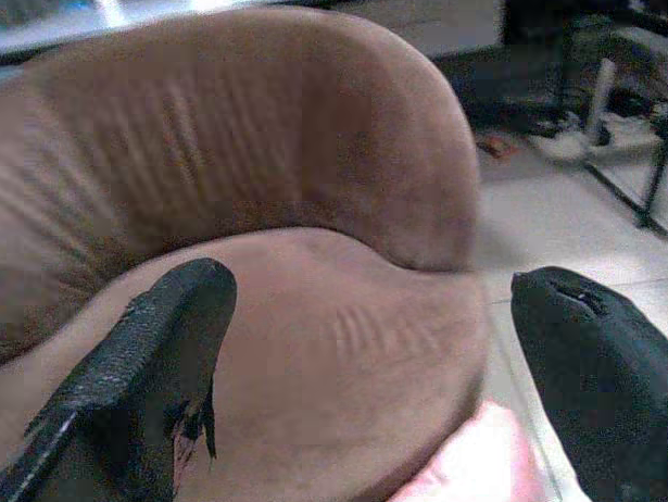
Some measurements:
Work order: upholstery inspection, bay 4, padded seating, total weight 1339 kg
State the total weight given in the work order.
The total weight given is 1339 kg.
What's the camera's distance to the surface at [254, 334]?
23.2 inches
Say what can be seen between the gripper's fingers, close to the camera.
a brown, rounded, padded object
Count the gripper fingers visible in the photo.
There are two gripper fingers.
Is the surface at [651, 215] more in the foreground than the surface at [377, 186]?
No
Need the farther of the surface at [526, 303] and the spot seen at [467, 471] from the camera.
The spot seen at [467, 471]
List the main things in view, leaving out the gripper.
In view are a large brown padded object with creases, something bright pink, a pale tiled floor and a dark frame in the background.
